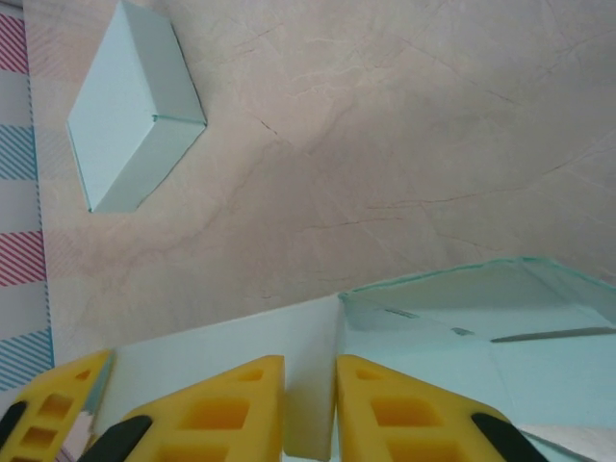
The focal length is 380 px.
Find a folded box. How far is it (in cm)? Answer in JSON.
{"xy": [135, 120], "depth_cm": 27.6}
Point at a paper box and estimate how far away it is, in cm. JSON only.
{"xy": [481, 337], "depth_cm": 15.5}
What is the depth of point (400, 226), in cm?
19.1
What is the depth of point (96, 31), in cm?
40.2
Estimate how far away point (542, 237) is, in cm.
15.1
